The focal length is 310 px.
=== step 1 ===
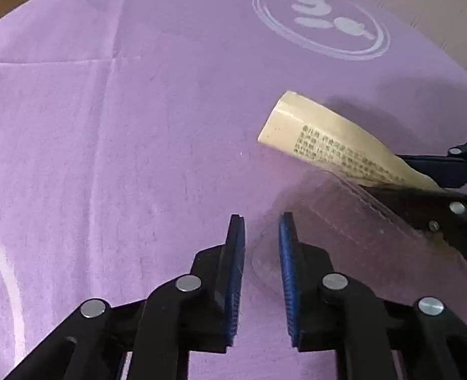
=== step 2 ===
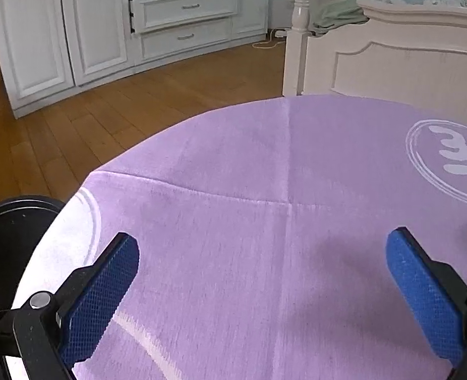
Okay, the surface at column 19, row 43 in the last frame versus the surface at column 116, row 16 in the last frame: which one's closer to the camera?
The nearer one is the surface at column 19, row 43 in the last frame.

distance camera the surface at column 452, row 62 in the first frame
The depth is 27.9 cm.

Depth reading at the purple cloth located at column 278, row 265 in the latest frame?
It's about 20.1 cm away.

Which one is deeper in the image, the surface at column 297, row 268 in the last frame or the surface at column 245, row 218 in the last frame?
The surface at column 245, row 218 in the last frame is the farther one.

